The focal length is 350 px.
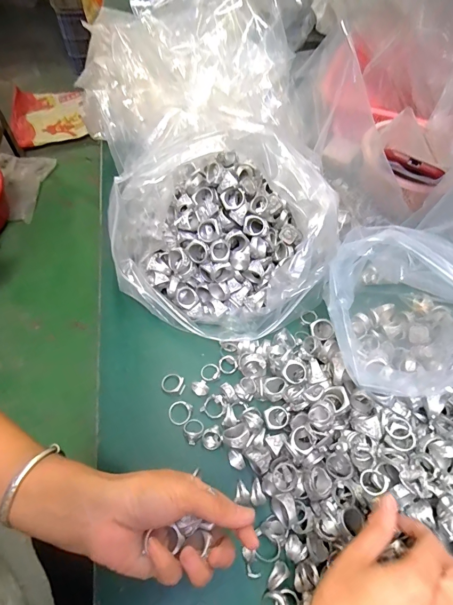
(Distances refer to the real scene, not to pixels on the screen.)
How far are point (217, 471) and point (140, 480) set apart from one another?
0.391 feet

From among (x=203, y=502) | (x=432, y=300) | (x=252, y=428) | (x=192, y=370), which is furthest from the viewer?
(x=432, y=300)

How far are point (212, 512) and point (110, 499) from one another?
72mm

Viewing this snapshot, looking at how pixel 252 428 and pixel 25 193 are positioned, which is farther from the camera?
pixel 25 193

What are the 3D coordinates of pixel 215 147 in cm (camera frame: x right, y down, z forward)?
(-1.2, -16.0, 36.3)

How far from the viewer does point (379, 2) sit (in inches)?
22.51

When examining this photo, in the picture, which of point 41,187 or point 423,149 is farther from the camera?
point 41,187

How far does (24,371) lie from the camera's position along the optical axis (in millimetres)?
1124

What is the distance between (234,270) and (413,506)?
0.928 ft

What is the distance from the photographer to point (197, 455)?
358 mm

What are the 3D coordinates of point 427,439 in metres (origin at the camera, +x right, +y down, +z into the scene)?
(0.176, 0.120, 0.307)

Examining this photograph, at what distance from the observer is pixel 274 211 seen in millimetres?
438

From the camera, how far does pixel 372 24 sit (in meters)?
0.58

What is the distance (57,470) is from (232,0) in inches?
28.37

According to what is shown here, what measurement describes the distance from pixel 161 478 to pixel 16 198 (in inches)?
59.60

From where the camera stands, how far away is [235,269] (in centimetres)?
41.7

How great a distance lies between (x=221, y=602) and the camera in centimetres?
30.0

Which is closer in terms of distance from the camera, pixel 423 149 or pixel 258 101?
pixel 423 149

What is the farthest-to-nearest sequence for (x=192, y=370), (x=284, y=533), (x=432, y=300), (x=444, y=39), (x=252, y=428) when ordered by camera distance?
(x=444, y=39)
(x=432, y=300)
(x=192, y=370)
(x=252, y=428)
(x=284, y=533)

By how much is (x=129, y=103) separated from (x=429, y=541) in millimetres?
568

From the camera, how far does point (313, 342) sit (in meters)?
0.41

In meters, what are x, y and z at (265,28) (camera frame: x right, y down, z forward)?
(0.065, -0.458, 0.586)

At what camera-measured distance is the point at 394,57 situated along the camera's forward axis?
53.4 centimetres
